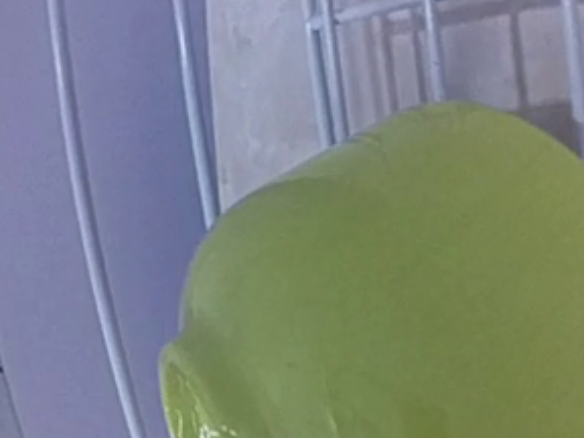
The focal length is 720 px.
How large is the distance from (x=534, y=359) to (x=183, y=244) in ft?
0.780

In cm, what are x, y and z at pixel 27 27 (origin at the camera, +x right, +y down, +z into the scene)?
(-10.2, -7.2, 25.5)

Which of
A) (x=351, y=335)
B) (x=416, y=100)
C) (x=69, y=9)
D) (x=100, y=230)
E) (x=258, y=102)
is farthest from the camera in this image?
(x=100, y=230)

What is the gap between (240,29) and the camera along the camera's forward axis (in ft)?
0.775

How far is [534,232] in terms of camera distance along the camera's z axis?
9.0 cm

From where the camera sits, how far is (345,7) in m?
0.191

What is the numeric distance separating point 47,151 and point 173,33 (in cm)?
6.9

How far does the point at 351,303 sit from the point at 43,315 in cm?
22.3

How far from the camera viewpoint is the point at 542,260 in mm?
88

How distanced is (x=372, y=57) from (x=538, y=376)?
0.122 meters

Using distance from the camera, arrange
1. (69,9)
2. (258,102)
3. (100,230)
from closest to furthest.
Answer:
1. (258,102)
2. (69,9)
3. (100,230)

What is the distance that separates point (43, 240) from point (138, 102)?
0.067 metres

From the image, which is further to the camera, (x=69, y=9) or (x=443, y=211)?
(x=69, y=9)

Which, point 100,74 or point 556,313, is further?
point 100,74

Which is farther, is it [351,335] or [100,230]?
[100,230]

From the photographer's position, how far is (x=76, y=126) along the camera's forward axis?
0.895 feet

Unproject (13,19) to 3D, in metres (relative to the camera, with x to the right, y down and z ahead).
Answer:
(-0.106, -0.075, 0.251)

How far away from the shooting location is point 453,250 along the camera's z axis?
0.289 feet

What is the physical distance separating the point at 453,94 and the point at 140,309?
184 mm

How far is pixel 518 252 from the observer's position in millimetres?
88

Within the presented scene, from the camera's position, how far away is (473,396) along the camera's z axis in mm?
80

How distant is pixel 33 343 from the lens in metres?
0.278

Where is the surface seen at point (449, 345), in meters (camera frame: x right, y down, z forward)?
(0.018, 0.015, 0.082)
